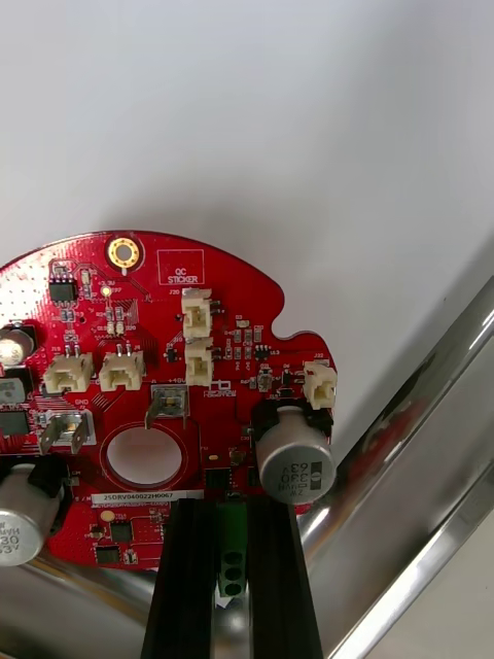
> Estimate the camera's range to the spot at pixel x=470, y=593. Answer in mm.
approx. 161 mm
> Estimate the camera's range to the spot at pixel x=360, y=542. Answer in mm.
approx. 128 mm
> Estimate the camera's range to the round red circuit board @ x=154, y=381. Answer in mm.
approx. 92 mm
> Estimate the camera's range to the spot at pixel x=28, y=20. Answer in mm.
approx. 100 mm
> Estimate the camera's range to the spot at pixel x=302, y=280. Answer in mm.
approx. 123 mm
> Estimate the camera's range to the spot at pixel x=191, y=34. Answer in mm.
approx. 105 mm
